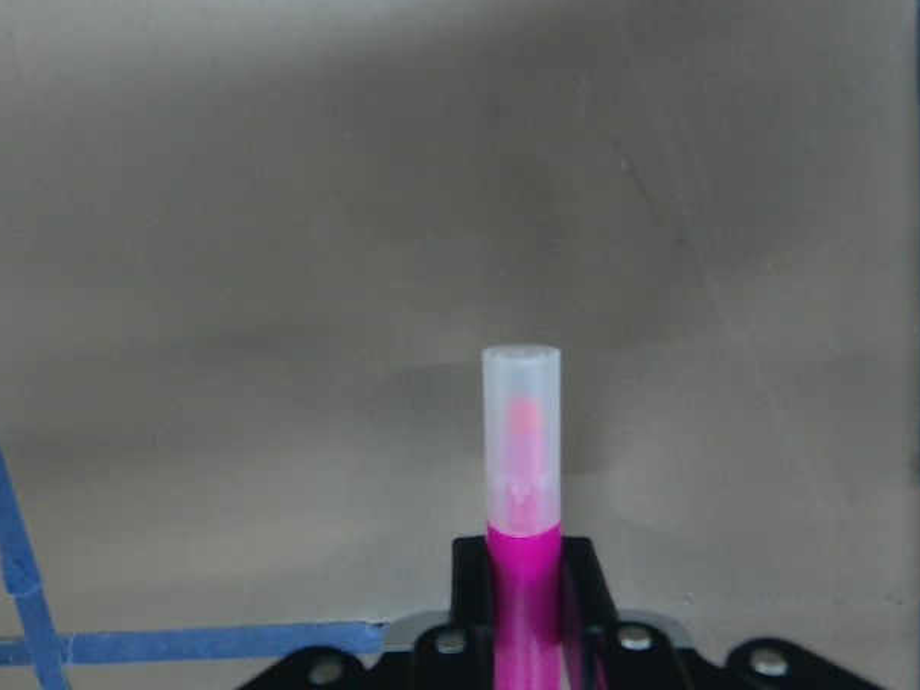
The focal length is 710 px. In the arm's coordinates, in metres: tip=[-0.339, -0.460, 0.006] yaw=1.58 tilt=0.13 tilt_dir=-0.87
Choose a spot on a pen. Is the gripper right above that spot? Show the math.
Pen: at (521, 373)
Spot straight below the gripper: (521, 580)
Error right in the picture ~ 0.000 m
Error up in the picture ~ 0.050 m
Picture right, in the arm's axes = (cos(yaw), sin(yaw)) = (cos(1.58), sin(1.58)) = (-0.009, 1.000)
Picture up, in the arm's axes = (-sin(yaw), cos(yaw)) = (-1.000, -0.009)
Move = error right * picture right + error up * picture up = 0.000 * (-0.009, 1.000) + 0.050 * (-1.000, -0.009) = (-0.050, 0.000) m
New position = tip + move = (-0.339, -0.460) + (-0.050, 0.000) = (-0.389, -0.460) m
Length of the move = sqrt((-0.050)**2 + 0.000**2) = 0.050 m
Lined up (within 0.02 m)? 0.050 >= 0.02, so no
